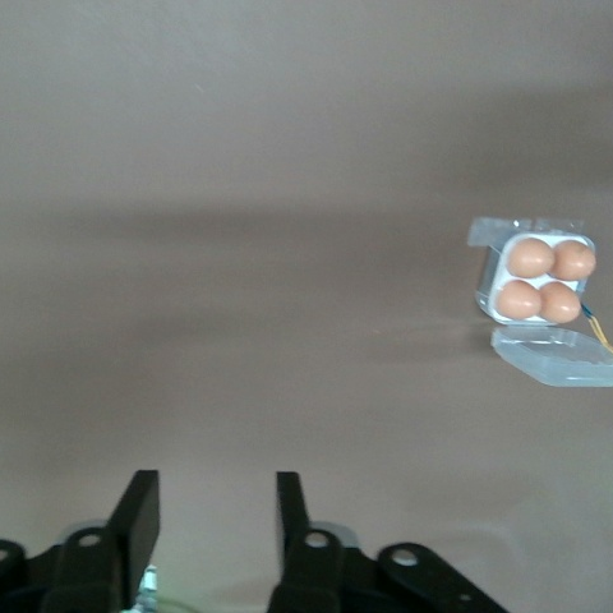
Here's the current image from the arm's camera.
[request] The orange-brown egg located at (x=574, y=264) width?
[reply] around 3.6 cm
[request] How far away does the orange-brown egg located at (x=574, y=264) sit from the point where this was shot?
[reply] around 48.6 cm
